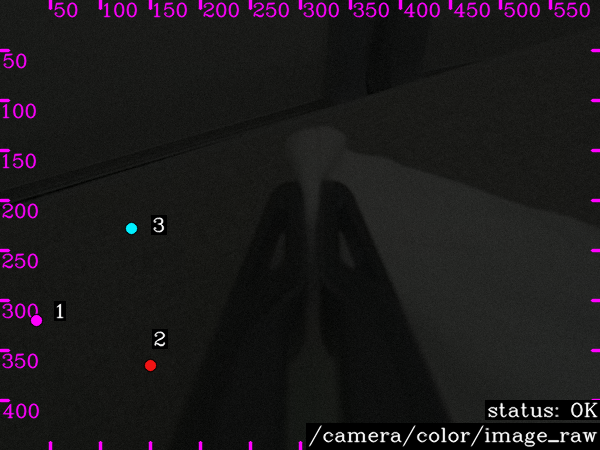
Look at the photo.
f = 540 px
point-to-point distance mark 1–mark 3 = 1.6 in
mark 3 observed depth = 7.3 in
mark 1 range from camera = 6.5 in
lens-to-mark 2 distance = 6.1 in
